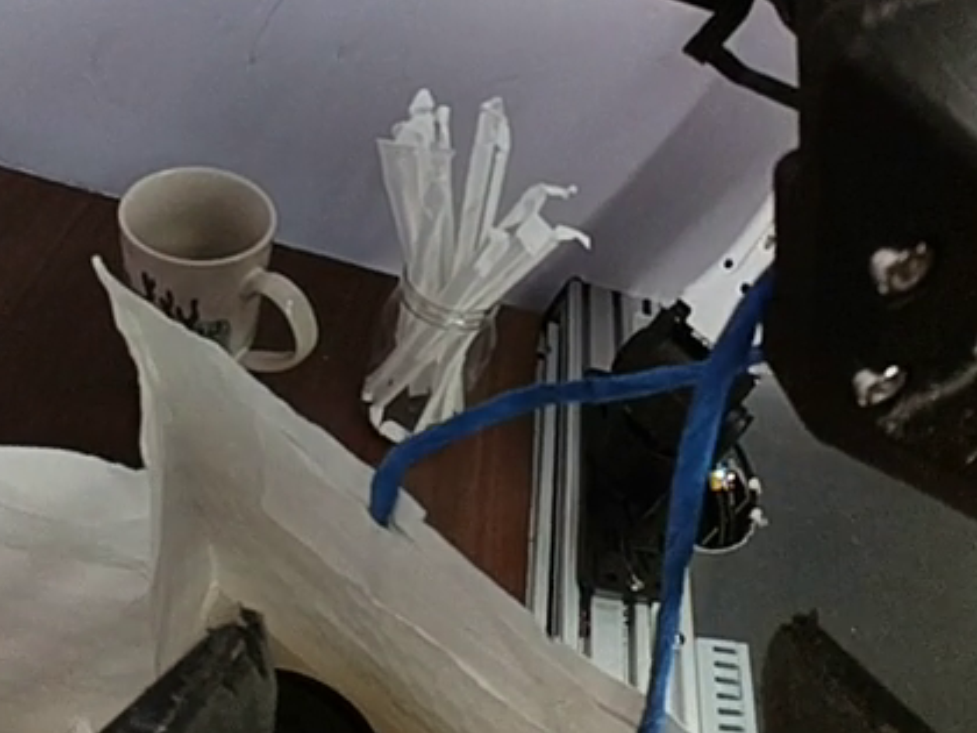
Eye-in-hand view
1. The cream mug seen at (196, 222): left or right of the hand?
Left
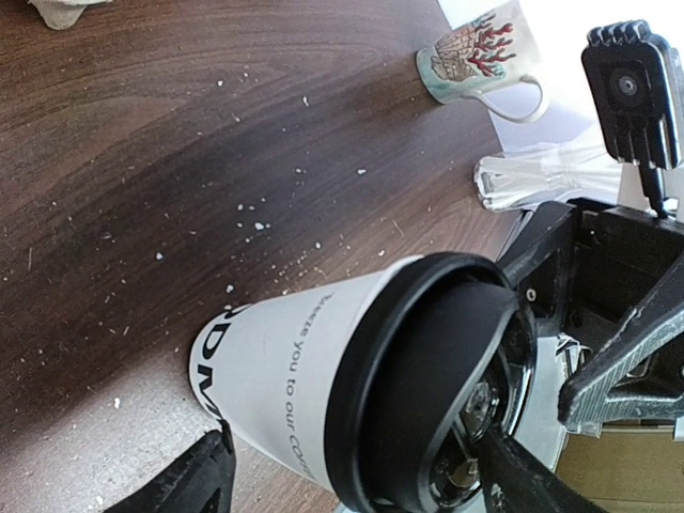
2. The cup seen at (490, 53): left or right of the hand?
Right
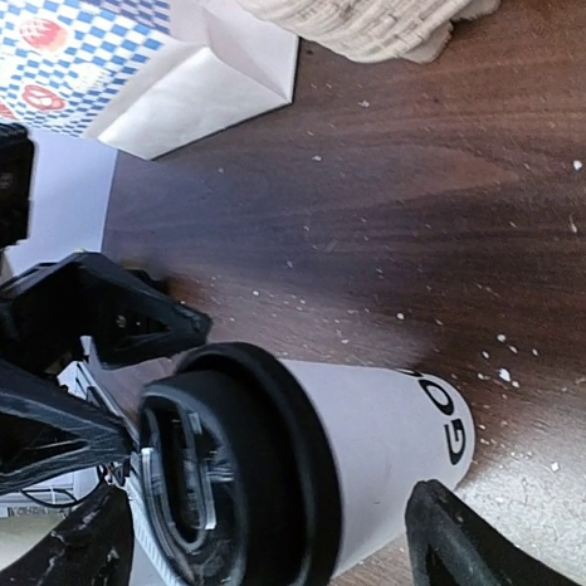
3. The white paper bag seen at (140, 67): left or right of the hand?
Left
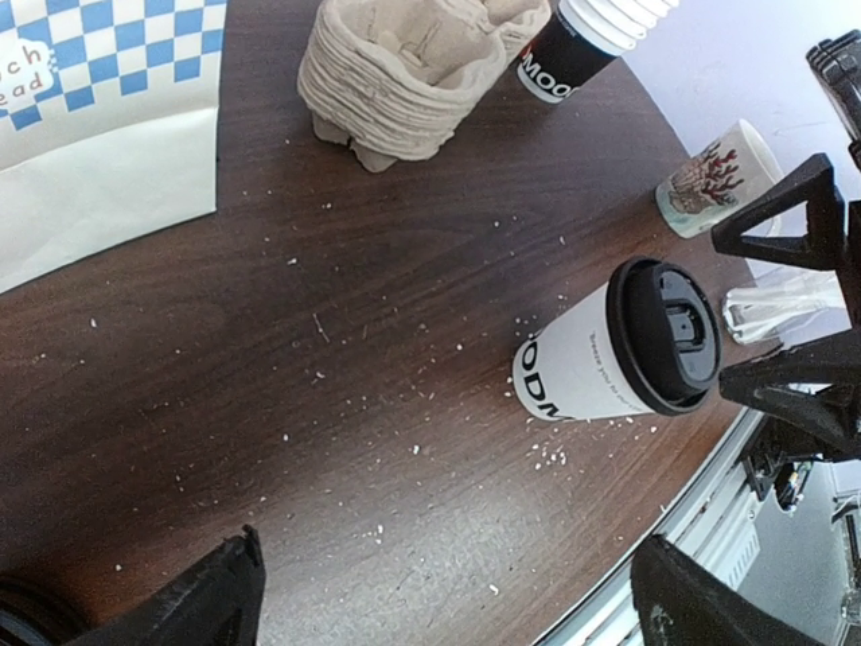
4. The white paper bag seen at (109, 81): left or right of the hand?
Left
